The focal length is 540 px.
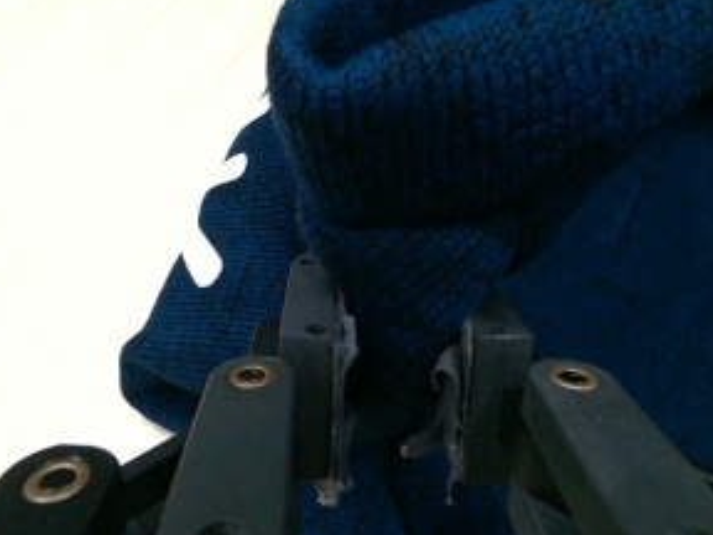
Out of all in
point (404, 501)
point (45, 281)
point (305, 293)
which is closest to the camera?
point (305, 293)

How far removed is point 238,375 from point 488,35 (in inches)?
2.12

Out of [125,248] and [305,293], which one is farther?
[125,248]

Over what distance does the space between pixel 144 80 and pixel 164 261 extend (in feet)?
0.372

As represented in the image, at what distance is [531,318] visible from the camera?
163 millimetres

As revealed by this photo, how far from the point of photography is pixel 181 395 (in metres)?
0.156

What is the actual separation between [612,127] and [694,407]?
0.358 feet

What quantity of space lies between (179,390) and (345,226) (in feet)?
0.325

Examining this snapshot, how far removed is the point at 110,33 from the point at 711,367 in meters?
0.305

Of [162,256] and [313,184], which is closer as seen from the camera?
[313,184]

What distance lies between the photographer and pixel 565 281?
169mm

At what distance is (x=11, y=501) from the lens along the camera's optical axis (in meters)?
0.053

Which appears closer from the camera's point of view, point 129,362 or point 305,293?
point 305,293

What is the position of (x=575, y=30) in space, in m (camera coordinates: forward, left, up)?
(0.064, -0.026, 0.028)

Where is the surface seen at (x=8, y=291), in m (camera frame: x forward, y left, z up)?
(0.186, 0.125, -0.008)

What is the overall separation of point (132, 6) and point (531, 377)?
31.3 centimetres

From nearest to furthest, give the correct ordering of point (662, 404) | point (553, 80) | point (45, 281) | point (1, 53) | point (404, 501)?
1. point (553, 80)
2. point (404, 501)
3. point (662, 404)
4. point (45, 281)
5. point (1, 53)

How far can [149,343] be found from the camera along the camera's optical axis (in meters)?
0.161

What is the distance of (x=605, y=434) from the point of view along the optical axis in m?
0.061

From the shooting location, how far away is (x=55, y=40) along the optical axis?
28.1cm

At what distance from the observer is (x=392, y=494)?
4.65 inches

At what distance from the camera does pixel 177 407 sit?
0.500ft

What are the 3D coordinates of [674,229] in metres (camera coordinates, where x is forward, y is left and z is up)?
(0.177, -0.102, 0.012)
